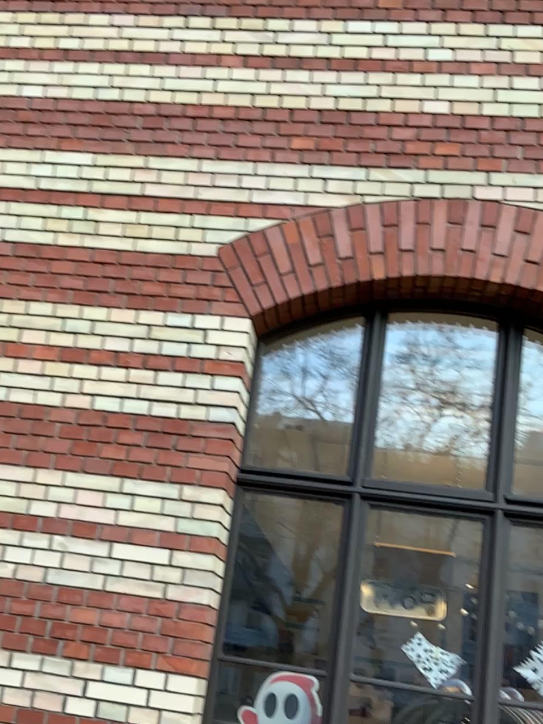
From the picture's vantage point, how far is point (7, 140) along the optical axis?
4.45 metres

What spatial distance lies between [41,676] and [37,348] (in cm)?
142

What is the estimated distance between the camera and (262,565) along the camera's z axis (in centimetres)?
395

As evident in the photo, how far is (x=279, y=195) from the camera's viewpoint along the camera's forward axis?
4.20 m

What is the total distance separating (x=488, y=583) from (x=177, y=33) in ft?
9.86

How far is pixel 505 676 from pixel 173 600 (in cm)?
140

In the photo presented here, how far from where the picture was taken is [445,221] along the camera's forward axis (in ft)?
13.5

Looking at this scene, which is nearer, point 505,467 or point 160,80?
point 505,467

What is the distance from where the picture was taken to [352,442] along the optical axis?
159 inches

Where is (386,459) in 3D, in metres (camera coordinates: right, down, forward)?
(0.50, 0.43, 4.00)

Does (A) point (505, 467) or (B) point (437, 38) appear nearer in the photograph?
(A) point (505, 467)

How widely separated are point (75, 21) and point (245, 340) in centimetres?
197

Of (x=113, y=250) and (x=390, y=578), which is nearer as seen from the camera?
(x=390, y=578)

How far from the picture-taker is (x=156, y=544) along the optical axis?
3.72 m

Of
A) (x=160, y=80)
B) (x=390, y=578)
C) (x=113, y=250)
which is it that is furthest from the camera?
(x=160, y=80)

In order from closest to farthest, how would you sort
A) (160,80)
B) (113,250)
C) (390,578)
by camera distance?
(390,578)
(113,250)
(160,80)

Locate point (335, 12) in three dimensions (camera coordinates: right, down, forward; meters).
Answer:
(0.30, -1.69, 4.51)

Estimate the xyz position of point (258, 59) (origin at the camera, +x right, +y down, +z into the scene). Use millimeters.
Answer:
(-66, -1460, 4475)

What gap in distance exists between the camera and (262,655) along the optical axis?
3.91 meters

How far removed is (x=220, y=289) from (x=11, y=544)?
1437 millimetres

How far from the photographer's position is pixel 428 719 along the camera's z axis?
3670mm

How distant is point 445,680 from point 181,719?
1.10m

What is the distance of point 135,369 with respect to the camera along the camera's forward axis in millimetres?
3986
